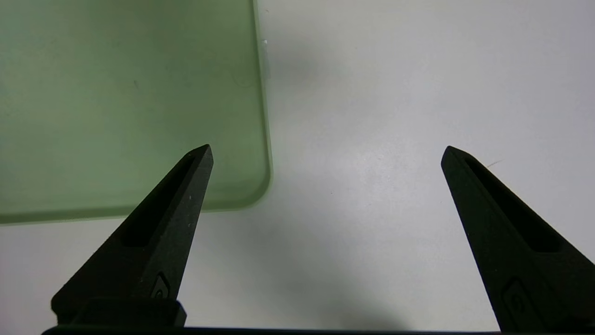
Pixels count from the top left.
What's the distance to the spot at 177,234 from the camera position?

9.1 cm.

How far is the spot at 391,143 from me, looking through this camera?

27.5 cm.

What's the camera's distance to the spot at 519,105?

27.0 cm.

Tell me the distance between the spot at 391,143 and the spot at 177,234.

22.4 cm.

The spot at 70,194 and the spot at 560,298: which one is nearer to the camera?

The spot at 560,298.

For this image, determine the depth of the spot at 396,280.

30.4 cm.

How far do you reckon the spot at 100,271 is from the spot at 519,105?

32.5 cm.

